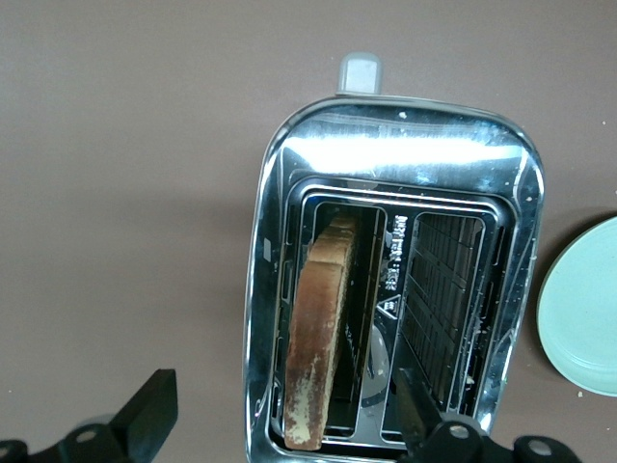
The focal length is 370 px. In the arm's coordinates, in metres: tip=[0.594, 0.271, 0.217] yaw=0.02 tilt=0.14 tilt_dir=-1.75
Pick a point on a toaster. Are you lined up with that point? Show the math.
Toaster: pixel (280, 241)
Going straight down, the gripper lands at: (288, 376)
Offset right in the picture ≈ -0.007 m
Offset up in the picture ≈ 0.051 m
Picture right, in the arm's axes = (cos(yaw), sin(yaw)) = (cos(0.02), sin(0.02)) = (1.000, 0.020)
Picture up, in the arm's axes = (-sin(yaw), cos(yaw)) = (-0.020, 1.000)
Move = offset right · picture right + offset up · picture up = -0.007 · (1.000, 0.020) + 0.051 · (-0.020, 1.000) = (-0.008, 0.051) m
Goal = tip + move = (0.594, 0.271) + (-0.008, 0.051) = (0.586, 0.322) m
Length of the move = √((-0.008)² + 0.051²) = 0.052 m
Lined up (within 0.02 m)? 0.052 ≥ 0.02, so no
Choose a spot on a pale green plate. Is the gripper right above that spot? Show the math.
Pale green plate: pixel (583, 323)
Going straight down, the gripper lands at: (288, 376)
Offset right in the picture ≈ 0.289 m
Offset up in the picture ≈ -0.088 m, after correcting for the viewing angle (in raw pixels, the point is above the landing spot)
Picture right, in the arm's axes = (cos(yaw), sin(yaw)) = (cos(0.02), sin(0.02)) = (1.000, 0.020)
Picture up, in the arm's axes = (-sin(yaw), cos(yaw)) = (-0.020, 1.000)
Move = offset right · picture right + offset up · picture up = 0.289 · (1.000, 0.020) + (-0.088) · (-0.020, 1.000) = (0.291, -0.082) m
Goal = tip + move = (0.594, 0.271) + (0.291, -0.082) = (0.885, 0.189) m
Length of the move = √(0.291² + (-0.082)²) = 0.302 m
Lined up (within 0.02 m)? 0.302 ≥ 0.02, so no
